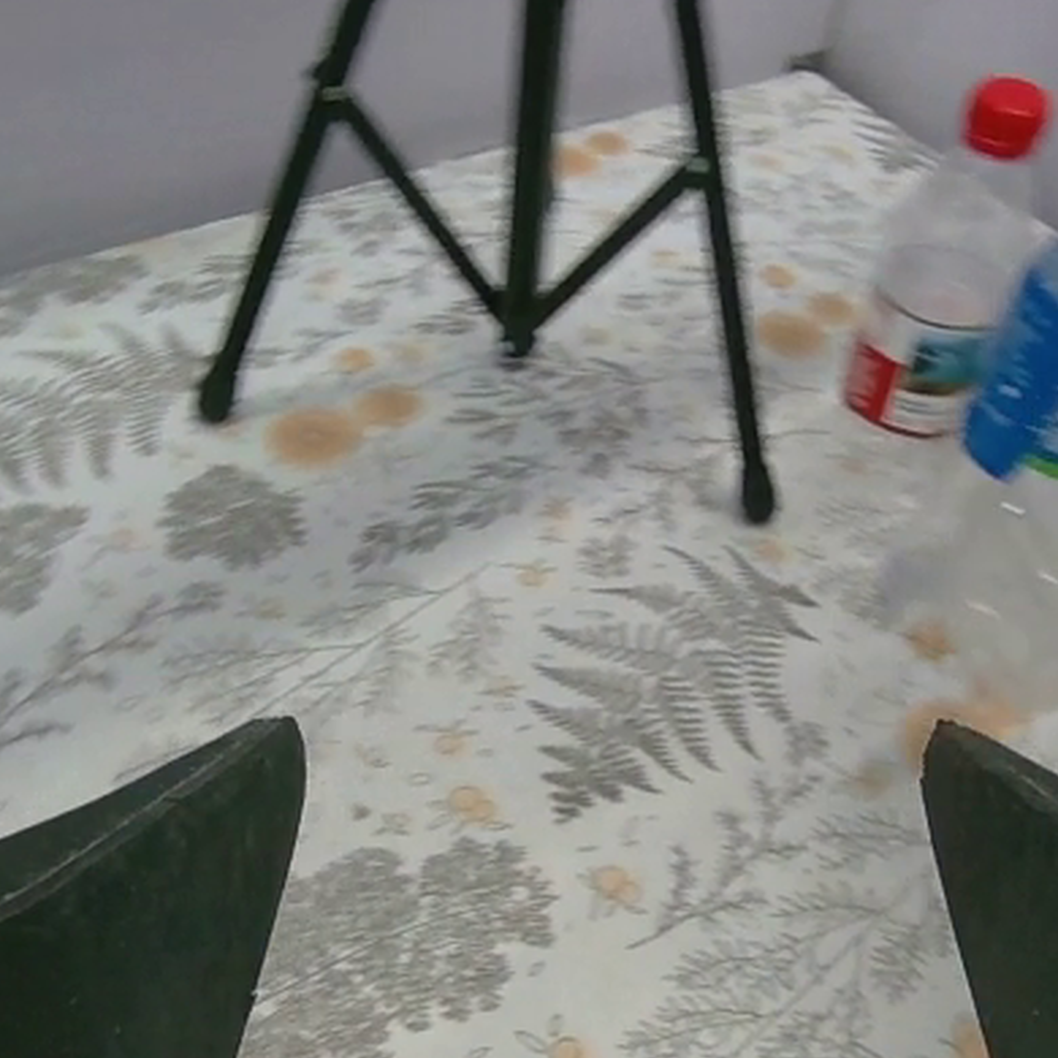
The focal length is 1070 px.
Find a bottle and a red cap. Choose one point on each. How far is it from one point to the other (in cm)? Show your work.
Bottle: pixel (961, 237), depth ~ 43.5 cm
Red cap: pixel (1010, 107), depth ~ 39.9 cm
Offset in the image plane ~ 3.7 cm
Depth offset = 43.5 - 39.9 = 3.6 cm
Distance = sqrt(offset in the image plane**2 + depth offset**2) = sqrt(3.7**2 + 3.6**2) = 5.2 cm
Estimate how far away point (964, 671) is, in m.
0.452
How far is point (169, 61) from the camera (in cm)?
52.6
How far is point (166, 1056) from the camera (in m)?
0.108
